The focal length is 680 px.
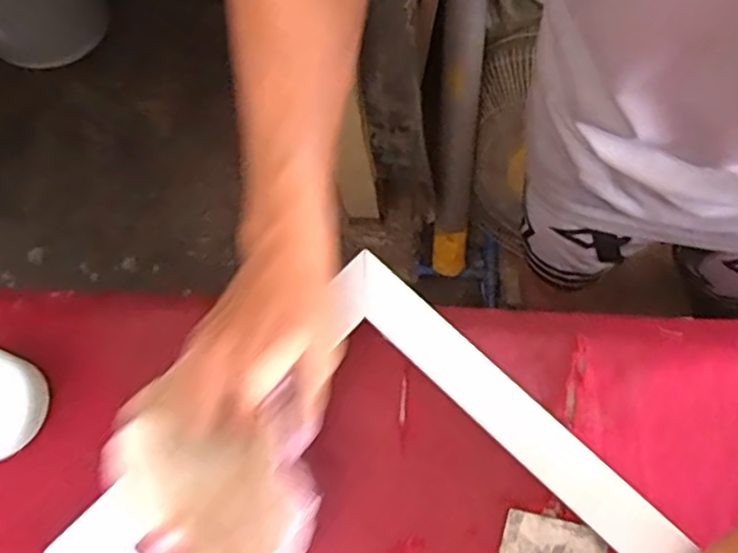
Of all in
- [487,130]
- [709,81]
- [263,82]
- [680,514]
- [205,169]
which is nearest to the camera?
[709,81]

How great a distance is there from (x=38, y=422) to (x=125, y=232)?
104.8cm

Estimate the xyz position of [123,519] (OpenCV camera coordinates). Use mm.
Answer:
(-142, 143, 443)

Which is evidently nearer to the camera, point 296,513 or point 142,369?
point 296,513

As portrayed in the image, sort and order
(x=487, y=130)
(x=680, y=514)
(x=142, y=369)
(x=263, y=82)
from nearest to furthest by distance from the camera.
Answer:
(x=263, y=82)
(x=680, y=514)
(x=142, y=369)
(x=487, y=130)

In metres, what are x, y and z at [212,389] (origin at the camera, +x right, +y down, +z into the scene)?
(-0.087, 0.064, 0.418)

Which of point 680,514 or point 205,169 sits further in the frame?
point 205,169

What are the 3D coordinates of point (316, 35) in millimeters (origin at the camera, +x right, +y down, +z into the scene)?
(-28, -136, 382)

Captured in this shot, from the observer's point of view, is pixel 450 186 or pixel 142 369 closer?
pixel 142 369

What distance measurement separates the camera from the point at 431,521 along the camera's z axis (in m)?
0.45

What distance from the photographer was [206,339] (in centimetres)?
42.0

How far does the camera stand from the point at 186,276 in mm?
1434

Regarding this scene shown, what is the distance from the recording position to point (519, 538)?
438 mm

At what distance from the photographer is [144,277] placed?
142.2 cm

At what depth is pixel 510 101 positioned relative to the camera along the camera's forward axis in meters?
1.06

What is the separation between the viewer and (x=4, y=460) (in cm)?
48.3

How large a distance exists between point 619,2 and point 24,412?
43.0cm

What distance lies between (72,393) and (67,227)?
107.4cm

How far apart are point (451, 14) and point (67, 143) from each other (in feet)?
3.21

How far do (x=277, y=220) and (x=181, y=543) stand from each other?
19.9 cm

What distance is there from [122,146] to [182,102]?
163mm

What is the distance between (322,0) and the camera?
37.3 cm

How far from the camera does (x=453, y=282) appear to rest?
4.309ft
